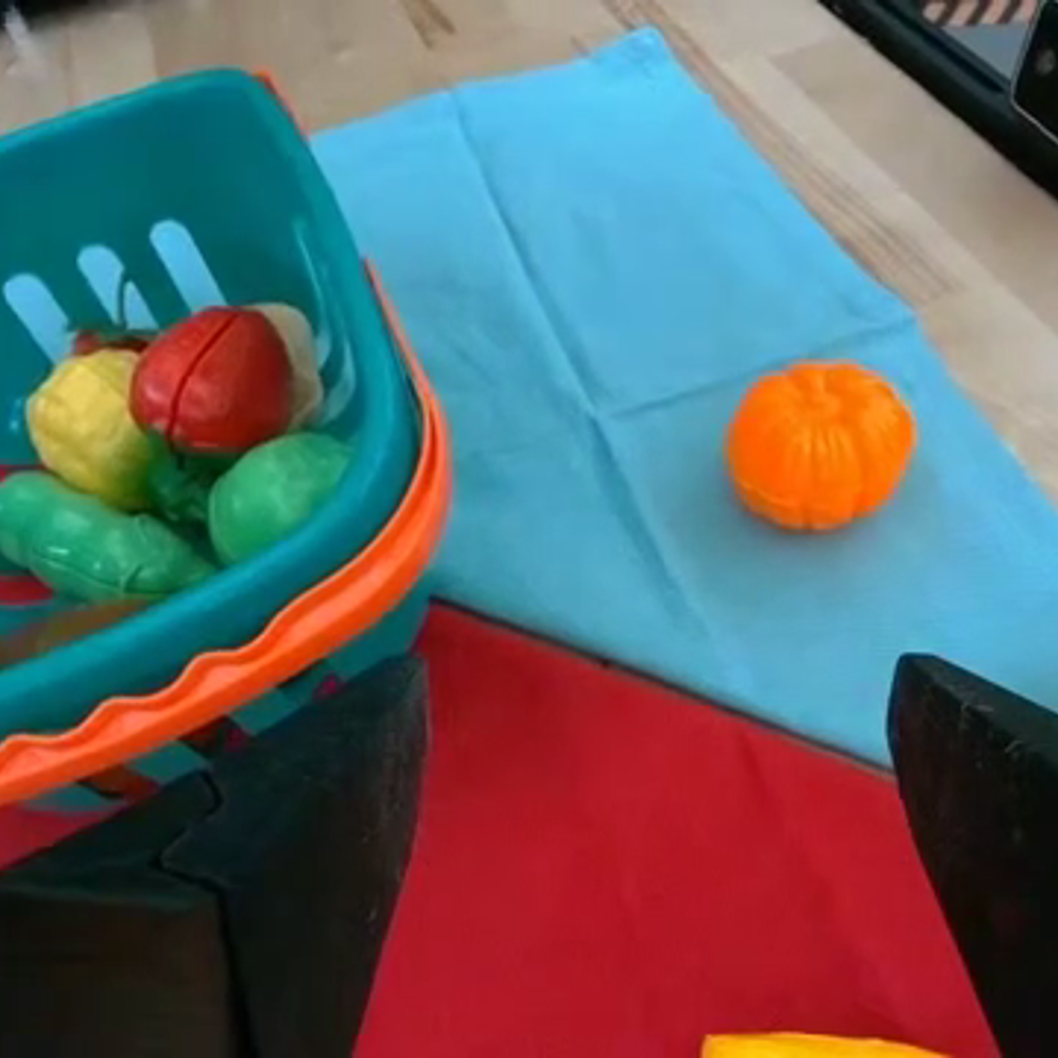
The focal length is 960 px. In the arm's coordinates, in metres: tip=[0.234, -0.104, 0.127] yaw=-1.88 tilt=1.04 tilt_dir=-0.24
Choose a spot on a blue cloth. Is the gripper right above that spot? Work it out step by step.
Blue cloth: at (612, 268)
Spot straight below the gripper: (700, 1001)
Error right in the image ≈ -0.012 m
Error up in the image ≈ 0.262 m
Image right, in the arm's axes = (cos(yaw), sin(yaw)) = (cos(-1.88), sin(-1.88)) = (-0.304, -0.953)
Image up, in the arm's axes = (-sin(yaw), cos(yaw)) = (0.953, -0.304)
Move = error right · image right + error up · image up = -0.012 · (-0.304, -0.953) + 0.262 · (0.953, -0.304) = (0.253, -0.068) m
New position = tip + move = (0.234, -0.104) + (0.253, -0.068) = (0.487, -0.172) m
Distance to move = √(0.253² + (-0.068)²) = 0.262 m
Lined up (within 0.02 m)? 0.262 ≥ 0.02, so no
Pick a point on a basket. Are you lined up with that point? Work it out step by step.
Basket: at (148, 207)
Spot straight below the gripper: (700, 1001)
Error right in the image ≈ -0.173 m
Error up in the image ≈ 0.250 m
Image right, in the arm's axes = (cos(yaw), sin(yaw)) = (cos(-1.88), sin(-1.88)) = (-0.304, -0.953)
Image up, in the arm's axes = (-sin(yaw), cos(yaw)) = (0.953, -0.304)
Move = error right · image right + error up · image up = -0.173 · (-0.304, -0.953) + 0.250 · (0.953, -0.304) = (0.291, 0.089) m
New position = tip + move = (0.234, -0.104) + (0.291, 0.089) = (0.525, -0.015) m
Distance to move = √(0.291² + 0.089²) = 0.304 m
Lined up (within 0.02 m)? 0.304 ≥ 0.02, so no
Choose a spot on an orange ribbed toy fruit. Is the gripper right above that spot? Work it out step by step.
Orange ribbed toy fruit: at (821, 436)
Spot straight below the gripper: (700, 1001)
Error right in the image ≈ 0.045 m
Error up in the image ≈ 0.133 m
Image right, in the arm's axes = (cos(yaw), sin(yaw)) = (cos(-1.88), sin(-1.88)) = (-0.304, -0.953)
Image up, in the arm's axes = (-sin(yaw), cos(yaw)) = (0.953, -0.304)
Move = error right · image right + error up · image up = 0.045 · (-0.304, -0.953) + 0.133 · (0.953, -0.304) = (0.113, -0.083) m
New position = tip + move = (0.234, -0.104) + (0.113, -0.083) = (0.347, -0.187) m
Distance to move = √(0.113² + (-0.083)²) = 0.140 m
Lined up (within 0.02 m)? 0.140 ≥ 0.02, so no
